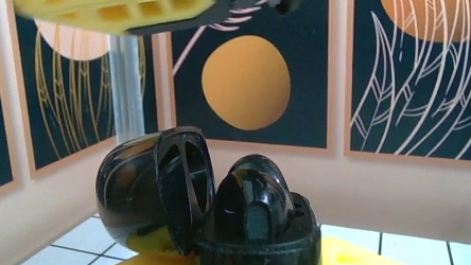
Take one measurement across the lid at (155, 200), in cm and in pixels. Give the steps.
Physical size ≈ 2.1 cm
Edge pixels: (155, 134), (155, 253)
Apparent size = 253 − 134 = 119 px
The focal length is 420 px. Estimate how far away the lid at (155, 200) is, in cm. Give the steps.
Depth = focal length × physical size ÷ apparent size = 420 × 2.1 ÷ 119 = 7.4 cm
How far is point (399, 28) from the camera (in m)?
0.686
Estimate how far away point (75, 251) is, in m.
0.640
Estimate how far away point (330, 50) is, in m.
0.731
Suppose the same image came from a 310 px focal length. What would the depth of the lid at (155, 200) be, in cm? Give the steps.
Depth = focal length × physical size ÷ apparent size = 310 × 2.1 ÷ 119 = 5.5 cm
